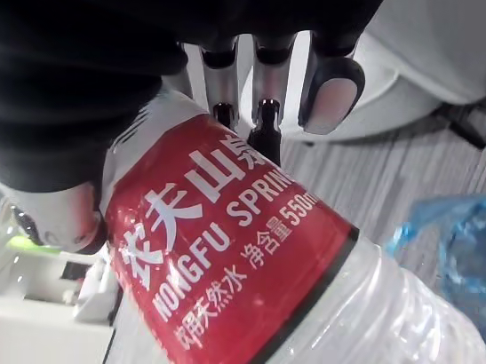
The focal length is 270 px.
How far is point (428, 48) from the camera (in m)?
0.475
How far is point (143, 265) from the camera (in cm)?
7.6
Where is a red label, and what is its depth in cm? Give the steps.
Pixel: (222, 241)
Edges: (120, 181), (289, 315)
Span in the image = √((289 − 120)² + (315 − 181)²) = 216 px
True span ≈ 5.8 cm
Depth = focal length × true span / span in the image = 270 × 5.8 / 216 = 7.2 cm
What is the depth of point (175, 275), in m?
0.071
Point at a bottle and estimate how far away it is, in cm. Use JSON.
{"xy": [240, 270], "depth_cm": 6.6}
